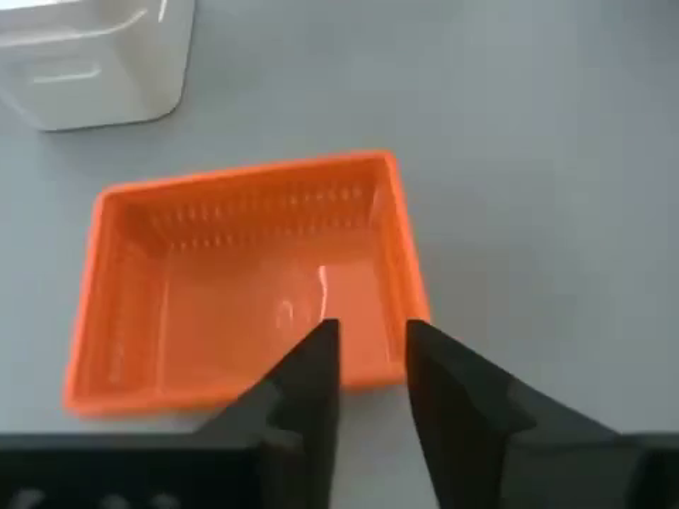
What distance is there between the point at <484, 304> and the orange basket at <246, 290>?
140mm
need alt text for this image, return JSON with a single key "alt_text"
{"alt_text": "Wrist camera view of an empty orange plastic basket on a grey surface, with black gripper fingers in front and a white container at the edge."}
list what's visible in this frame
An orange basket, part of a white container, a grey surface and two black gripper fingers.
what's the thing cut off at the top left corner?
It's a white plastic container, only partly in view.
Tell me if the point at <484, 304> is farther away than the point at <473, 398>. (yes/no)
yes
